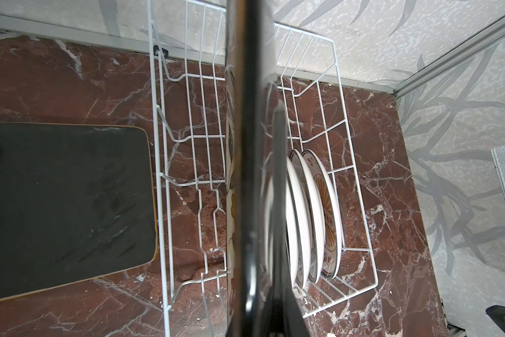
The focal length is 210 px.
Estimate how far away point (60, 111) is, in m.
0.309
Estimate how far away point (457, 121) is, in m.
0.595
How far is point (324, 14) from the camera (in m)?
0.409
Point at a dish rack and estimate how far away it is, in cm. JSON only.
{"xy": [296, 48], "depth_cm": 47.8}
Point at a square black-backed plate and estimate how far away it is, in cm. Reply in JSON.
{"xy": [67, 217], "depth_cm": 28.3}
